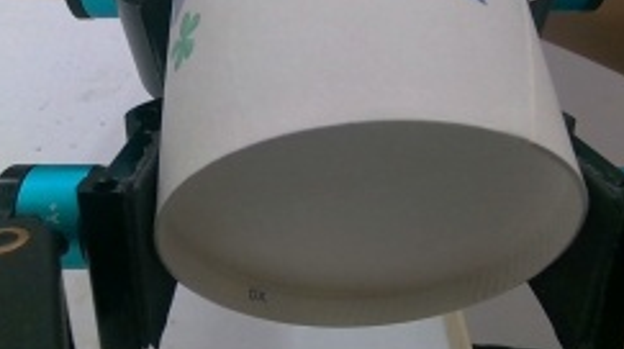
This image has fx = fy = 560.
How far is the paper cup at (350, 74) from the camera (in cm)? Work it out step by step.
True span ≈ 5.0 cm
Edges: (168, 74), (548, 74)
Span in the image = 548 − 168 = 380 px
Distance = focal length × true span ÷ span in the image = 560 × 5.0 ÷ 380 = 7.4 cm
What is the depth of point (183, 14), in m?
0.08
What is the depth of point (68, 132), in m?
0.35
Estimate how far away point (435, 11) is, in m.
0.07
